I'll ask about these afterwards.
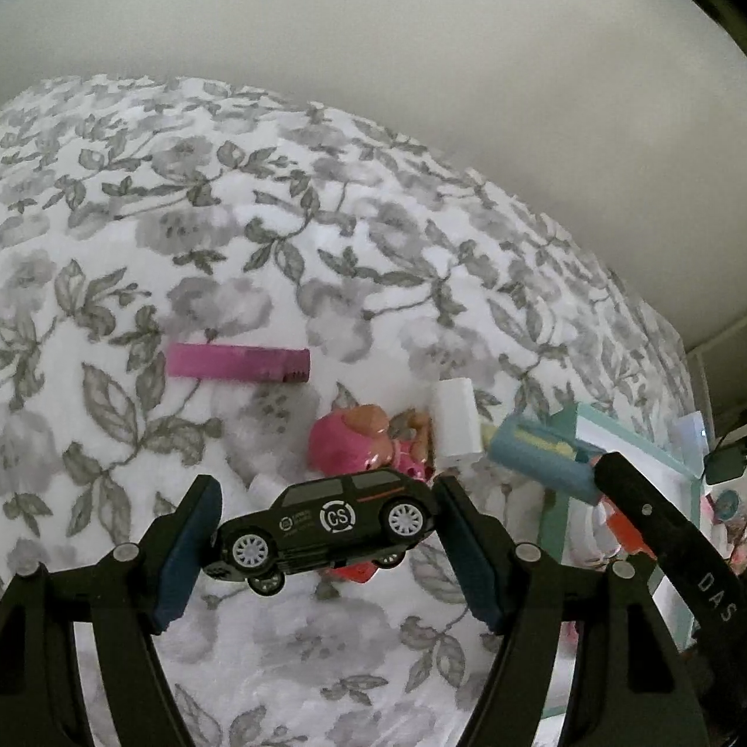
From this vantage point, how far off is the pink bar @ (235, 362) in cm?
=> 19.5 cm.
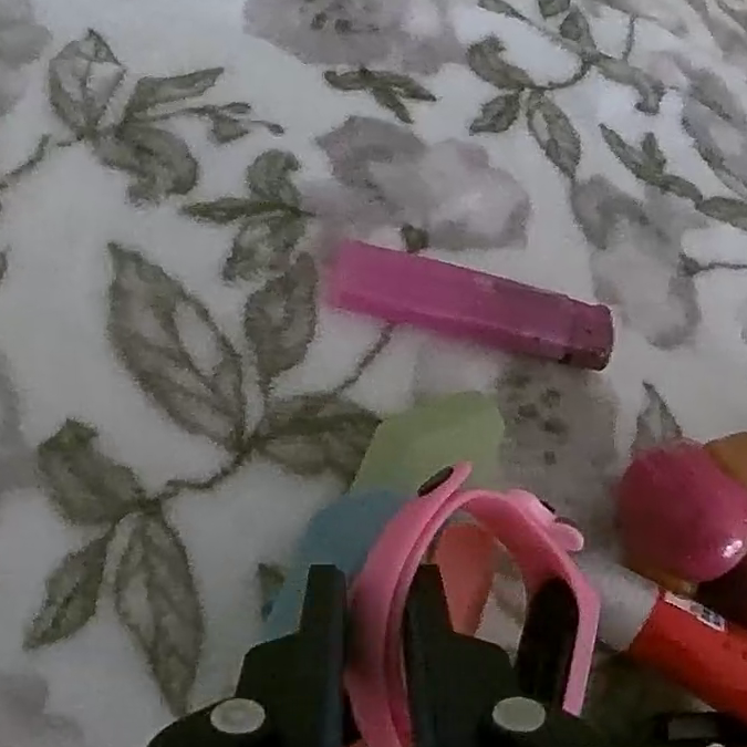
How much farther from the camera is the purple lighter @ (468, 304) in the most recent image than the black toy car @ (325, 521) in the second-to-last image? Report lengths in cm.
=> 8.0 cm.
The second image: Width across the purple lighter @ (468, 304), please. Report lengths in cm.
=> 1.9 cm.
